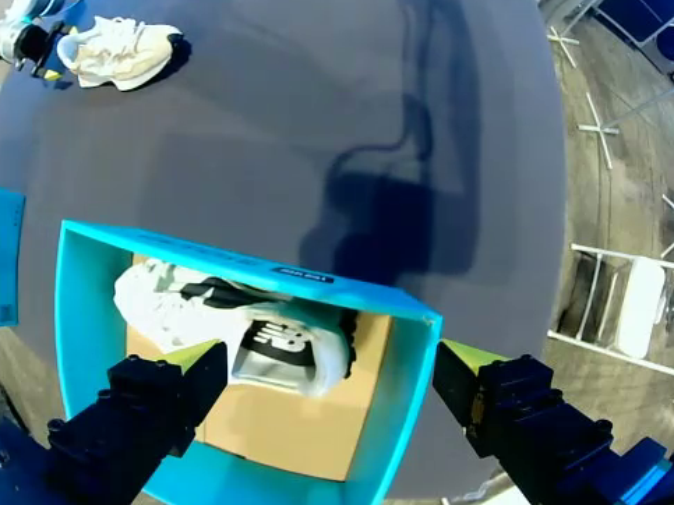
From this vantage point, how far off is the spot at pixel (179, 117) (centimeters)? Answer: 34.9 centimeters
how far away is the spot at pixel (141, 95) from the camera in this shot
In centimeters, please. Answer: 35.1 centimeters
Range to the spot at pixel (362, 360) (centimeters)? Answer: 33.5 centimeters
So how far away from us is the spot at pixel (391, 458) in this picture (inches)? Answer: 7.6 inches
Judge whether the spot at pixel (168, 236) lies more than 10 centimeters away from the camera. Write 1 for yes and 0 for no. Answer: 1
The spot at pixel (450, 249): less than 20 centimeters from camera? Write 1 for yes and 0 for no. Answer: 0
